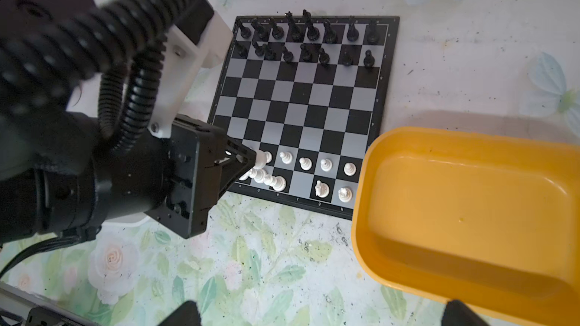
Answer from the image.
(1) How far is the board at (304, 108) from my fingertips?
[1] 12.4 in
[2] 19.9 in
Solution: 1
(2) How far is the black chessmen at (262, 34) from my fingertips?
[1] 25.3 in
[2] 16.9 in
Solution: 2
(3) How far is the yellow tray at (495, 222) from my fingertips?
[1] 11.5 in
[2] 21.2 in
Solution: 1
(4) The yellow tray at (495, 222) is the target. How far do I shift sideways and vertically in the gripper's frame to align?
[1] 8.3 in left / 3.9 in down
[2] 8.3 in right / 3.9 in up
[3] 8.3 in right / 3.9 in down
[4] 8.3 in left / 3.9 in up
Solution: 3
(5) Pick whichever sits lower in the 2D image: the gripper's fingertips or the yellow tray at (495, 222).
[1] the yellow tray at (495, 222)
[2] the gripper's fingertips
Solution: 2
